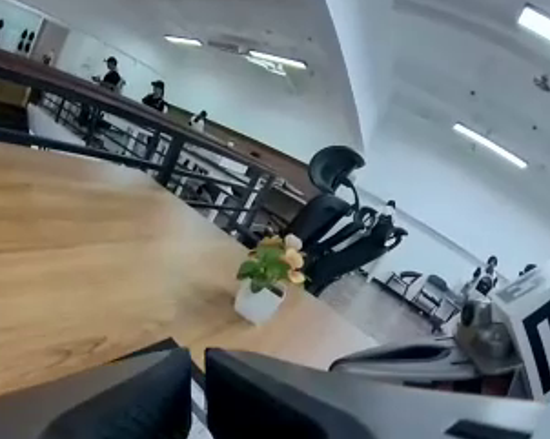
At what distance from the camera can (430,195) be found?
16.193 feet

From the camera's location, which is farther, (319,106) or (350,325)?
(319,106)

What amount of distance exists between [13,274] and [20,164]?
38.8 cm

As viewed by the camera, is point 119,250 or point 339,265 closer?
point 119,250

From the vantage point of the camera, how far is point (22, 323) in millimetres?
178

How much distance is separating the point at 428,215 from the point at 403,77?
238.1cm

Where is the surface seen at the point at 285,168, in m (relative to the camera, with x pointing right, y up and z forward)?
(0.210, 0.979, 5.349)

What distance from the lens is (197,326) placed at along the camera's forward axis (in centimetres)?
35.0

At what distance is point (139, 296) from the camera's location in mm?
332

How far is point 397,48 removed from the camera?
3.529 metres

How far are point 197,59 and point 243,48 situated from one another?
1.177 meters

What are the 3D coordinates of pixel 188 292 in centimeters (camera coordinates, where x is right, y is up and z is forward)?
(-13.4, -11.8, 41.5)

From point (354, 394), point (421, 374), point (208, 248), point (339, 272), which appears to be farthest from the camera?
point (339, 272)

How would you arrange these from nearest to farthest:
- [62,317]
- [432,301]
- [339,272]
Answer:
[62,317] → [339,272] → [432,301]

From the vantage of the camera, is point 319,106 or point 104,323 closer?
point 104,323

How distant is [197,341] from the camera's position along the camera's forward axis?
1.064 ft

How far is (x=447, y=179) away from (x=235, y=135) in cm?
399.1

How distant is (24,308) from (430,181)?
568.4cm

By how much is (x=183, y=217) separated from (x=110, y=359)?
534mm

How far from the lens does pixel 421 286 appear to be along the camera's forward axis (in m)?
5.090

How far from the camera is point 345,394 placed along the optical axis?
0.228 ft

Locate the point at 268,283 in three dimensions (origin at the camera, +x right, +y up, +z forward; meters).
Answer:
(-0.008, -0.098, 0.422)

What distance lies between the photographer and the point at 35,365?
6.19 inches
